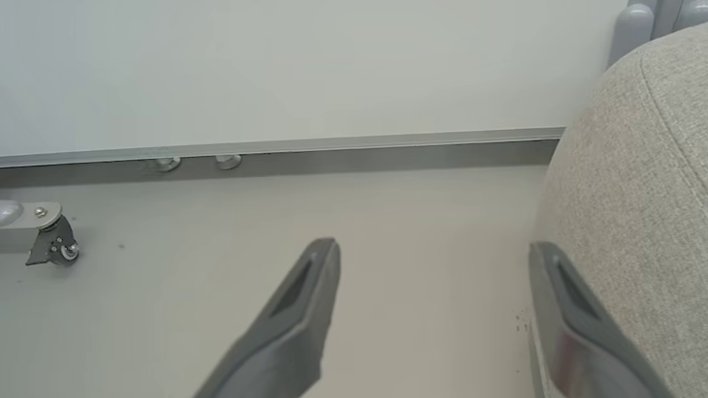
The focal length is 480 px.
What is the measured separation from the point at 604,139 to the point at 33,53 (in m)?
0.67

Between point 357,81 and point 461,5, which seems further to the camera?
point 357,81

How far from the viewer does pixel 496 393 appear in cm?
44.9

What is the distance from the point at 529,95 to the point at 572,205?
1.152ft

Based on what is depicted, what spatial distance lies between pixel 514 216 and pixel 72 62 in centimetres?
58.9

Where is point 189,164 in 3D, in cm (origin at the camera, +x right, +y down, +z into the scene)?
(-26.3, -5.6, 81.2)

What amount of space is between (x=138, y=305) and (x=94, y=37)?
0.33 m

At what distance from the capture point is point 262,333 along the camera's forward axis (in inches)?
3.31

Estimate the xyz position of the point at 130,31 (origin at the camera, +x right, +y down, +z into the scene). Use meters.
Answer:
(-0.258, -0.195, 0.593)

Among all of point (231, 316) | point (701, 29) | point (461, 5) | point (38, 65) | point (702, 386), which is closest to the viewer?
point (702, 386)

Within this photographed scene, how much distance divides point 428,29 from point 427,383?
384 millimetres

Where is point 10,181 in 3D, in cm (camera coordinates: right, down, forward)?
(-57.5, -2.9, 86.7)

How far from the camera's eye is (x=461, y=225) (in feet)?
2.00

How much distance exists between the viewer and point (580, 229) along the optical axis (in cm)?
24.7

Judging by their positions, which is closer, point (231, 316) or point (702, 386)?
point (702, 386)

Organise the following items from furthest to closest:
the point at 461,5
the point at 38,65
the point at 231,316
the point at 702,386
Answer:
the point at 38,65
the point at 231,316
the point at 461,5
the point at 702,386

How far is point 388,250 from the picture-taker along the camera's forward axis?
60.4 cm

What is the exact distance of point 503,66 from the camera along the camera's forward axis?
1.818ft

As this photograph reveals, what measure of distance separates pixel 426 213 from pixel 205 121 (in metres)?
0.32

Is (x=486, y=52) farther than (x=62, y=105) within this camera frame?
No

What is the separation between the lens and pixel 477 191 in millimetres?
648

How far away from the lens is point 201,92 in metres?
0.64

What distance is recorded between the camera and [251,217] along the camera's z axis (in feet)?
2.28
